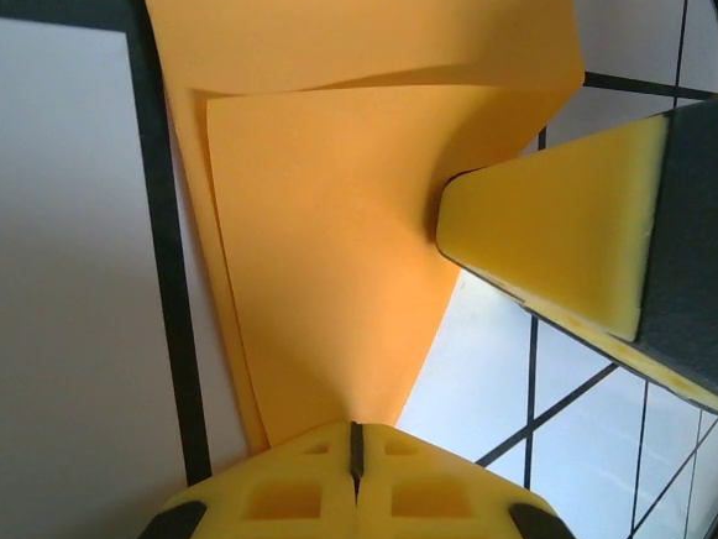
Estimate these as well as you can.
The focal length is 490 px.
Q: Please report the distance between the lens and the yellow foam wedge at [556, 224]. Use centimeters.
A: About 8.1 cm.
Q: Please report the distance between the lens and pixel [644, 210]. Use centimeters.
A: About 7.3 cm.
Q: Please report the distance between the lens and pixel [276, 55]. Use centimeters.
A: About 7.4 cm.
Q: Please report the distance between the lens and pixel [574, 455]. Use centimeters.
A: About 17.3 cm.
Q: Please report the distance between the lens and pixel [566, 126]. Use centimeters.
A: About 13.6 cm.
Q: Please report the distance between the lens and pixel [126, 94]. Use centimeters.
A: About 6.1 cm.
